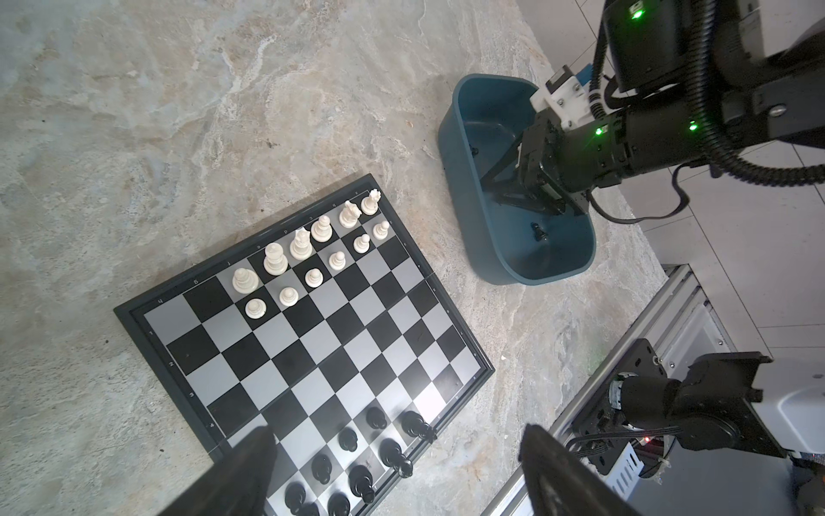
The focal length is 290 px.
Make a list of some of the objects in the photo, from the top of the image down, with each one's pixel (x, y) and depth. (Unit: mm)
1. white chess piece: [369, 205], 304 mm
2. white chess piece: [349, 215], 287 mm
3. white chess piece: [321, 230], 279 mm
4. blue plastic bin: [504, 244], 393 mm
5. white chess piece: [361, 244], 292 mm
6. white chess piece: [300, 248], 270 mm
7. white chess piece: [337, 261], 280 mm
8. white chess piece: [275, 263], 259 mm
9. white chess piece: [313, 277], 271 mm
10. white chess piece: [245, 281], 248 mm
11. white chess piece: [288, 296], 259 mm
12. white chess piece: [255, 308], 248 mm
13. chessboard: [318, 330], 267 mm
14. black chess piece: [375, 418], 267 mm
15. black chess piece: [413, 424], 278 mm
16. black chess piece: [347, 437], 256 mm
17. black chess piece: [391, 454], 263 mm
18. black chess piece: [361, 481], 247 mm

